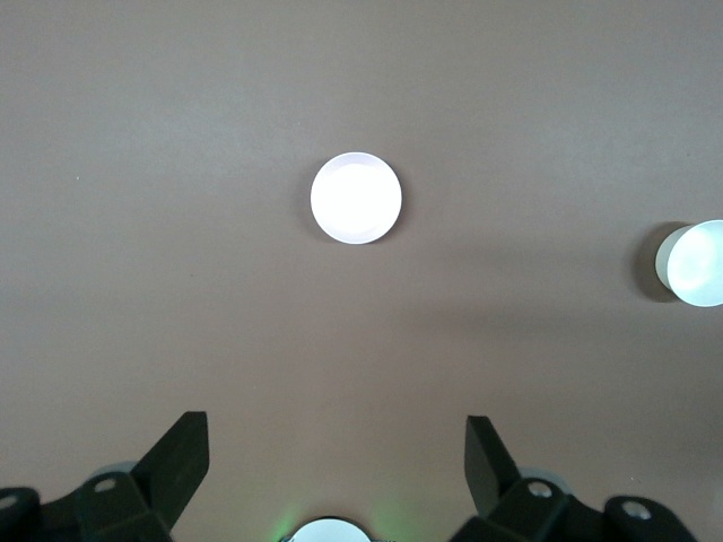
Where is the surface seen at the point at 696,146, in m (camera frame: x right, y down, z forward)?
(0.455, -0.178, 0.596)

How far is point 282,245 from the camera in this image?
63.5 cm

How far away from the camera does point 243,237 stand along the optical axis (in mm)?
633

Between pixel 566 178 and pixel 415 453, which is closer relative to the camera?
pixel 566 178

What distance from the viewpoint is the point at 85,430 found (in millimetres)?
699

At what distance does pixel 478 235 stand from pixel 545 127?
0.561 ft

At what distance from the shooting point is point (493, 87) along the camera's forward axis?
58.7 cm

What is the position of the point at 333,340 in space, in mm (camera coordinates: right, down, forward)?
(-47, 97, 661)

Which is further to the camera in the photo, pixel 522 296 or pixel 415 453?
pixel 415 453

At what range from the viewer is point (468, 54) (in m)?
0.579

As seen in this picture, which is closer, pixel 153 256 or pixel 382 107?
pixel 382 107

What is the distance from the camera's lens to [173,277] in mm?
647

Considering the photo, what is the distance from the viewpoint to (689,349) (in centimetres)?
64.9

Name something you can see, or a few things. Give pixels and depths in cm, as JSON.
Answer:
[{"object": "pink bowl", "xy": [356, 199], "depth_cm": 61.4}, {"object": "white bowl", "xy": [694, 263], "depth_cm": 58.6}]

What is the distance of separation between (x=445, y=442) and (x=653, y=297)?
1.241 feet

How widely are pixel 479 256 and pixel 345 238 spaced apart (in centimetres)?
19.5

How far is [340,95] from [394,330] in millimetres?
341

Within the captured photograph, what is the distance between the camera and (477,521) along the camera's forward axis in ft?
0.294
